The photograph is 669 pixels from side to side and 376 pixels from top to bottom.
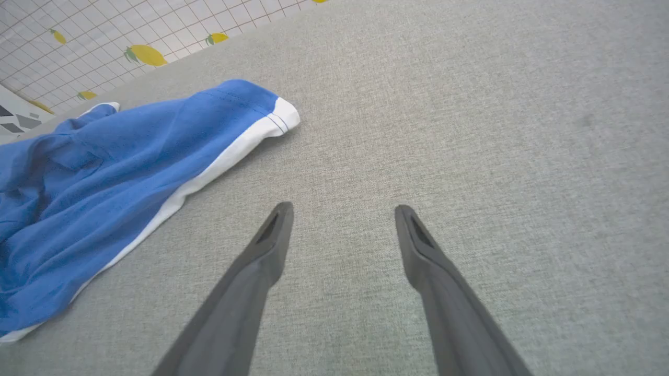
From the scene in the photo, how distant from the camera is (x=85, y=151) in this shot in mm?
222

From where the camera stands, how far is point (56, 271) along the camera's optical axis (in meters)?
0.190

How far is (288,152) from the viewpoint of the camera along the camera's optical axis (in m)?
0.192

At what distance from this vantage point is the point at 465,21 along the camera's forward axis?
0.214 metres

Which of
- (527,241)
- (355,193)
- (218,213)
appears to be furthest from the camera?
(218,213)

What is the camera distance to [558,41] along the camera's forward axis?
0.591 ft

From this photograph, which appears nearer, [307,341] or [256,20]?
[307,341]

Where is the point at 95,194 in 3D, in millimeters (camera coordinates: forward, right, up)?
(209, -198, -6)

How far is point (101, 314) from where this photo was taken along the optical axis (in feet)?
0.582

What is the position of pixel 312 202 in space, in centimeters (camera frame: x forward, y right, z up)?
(16.7, -1.4, -1.0)

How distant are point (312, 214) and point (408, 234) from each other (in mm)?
83

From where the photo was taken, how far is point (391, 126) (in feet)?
0.583

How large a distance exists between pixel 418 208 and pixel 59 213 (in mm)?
290

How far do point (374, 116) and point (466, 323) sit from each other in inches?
5.93

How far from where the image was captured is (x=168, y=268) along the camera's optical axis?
177 millimetres

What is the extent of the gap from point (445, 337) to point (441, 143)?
124mm

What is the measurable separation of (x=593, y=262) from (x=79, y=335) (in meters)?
0.318

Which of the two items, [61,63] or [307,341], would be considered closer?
[307,341]

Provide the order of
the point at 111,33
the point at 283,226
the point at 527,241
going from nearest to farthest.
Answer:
the point at 283,226 → the point at 527,241 → the point at 111,33

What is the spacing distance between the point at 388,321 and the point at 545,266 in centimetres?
7.9

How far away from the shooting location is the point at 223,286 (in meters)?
0.067

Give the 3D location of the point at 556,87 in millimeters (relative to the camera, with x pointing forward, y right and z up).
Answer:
(162, 143, 63)

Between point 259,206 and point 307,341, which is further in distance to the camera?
point 259,206
